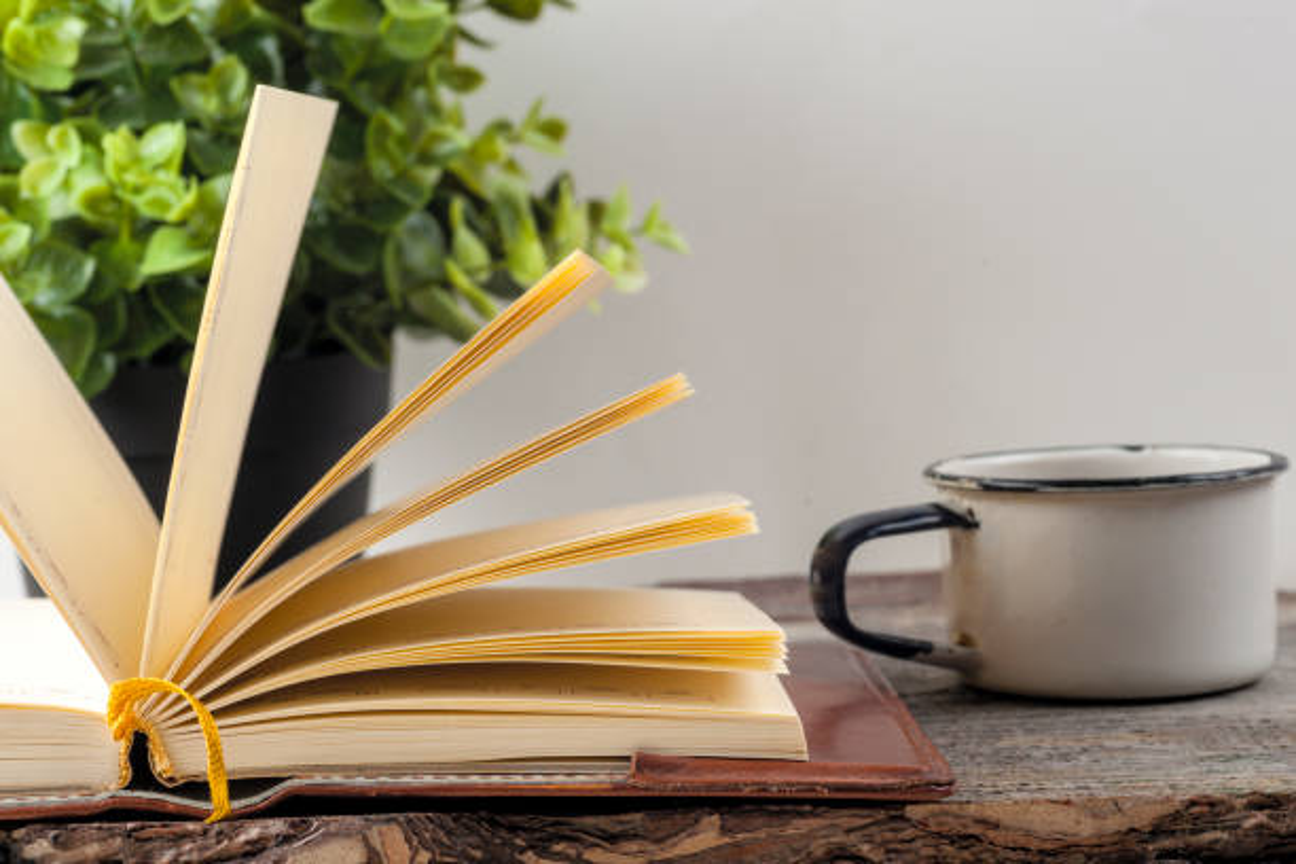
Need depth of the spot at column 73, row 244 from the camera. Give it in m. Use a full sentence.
In camera coordinates, the spot at column 73, row 244 has a depth of 0.543m.
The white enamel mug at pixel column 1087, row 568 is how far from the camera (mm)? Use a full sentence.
The camera is separated from the white enamel mug at pixel column 1087, row 568 by 476mm.
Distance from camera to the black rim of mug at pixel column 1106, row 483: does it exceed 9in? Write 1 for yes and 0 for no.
1
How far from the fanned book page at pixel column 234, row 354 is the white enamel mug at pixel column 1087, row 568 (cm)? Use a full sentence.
The white enamel mug at pixel column 1087, row 568 and the fanned book page at pixel column 234, row 354 sit about 20.5cm from each other.
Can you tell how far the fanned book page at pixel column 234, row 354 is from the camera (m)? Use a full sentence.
In camera coordinates, the fanned book page at pixel column 234, row 354 has a depth of 0.413m.
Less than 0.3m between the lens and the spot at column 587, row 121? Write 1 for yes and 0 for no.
0
